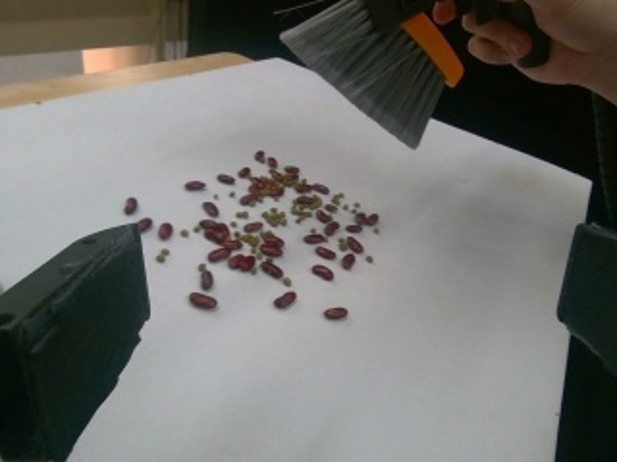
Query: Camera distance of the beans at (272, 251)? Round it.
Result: 29 centimetres
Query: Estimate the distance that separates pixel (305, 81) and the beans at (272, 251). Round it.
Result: 41 centimetres
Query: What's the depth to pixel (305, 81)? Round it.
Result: 63 centimetres
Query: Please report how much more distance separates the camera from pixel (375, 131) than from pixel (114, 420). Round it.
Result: 34 centimetres
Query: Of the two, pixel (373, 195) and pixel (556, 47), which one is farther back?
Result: pixel (373, 195)
